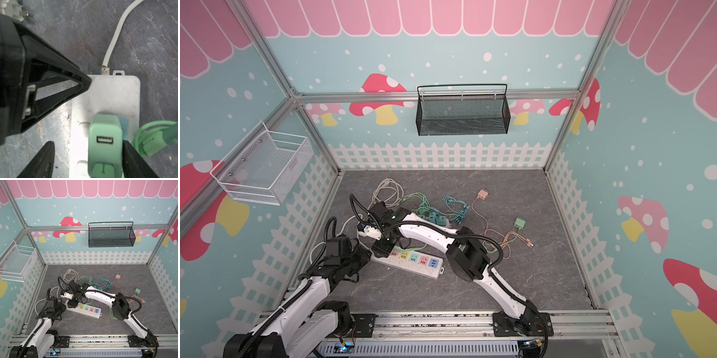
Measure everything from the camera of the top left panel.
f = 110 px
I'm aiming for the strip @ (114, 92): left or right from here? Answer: The strip @ (114, 92)? right.
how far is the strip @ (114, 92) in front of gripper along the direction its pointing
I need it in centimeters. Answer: 4.9 cm more.
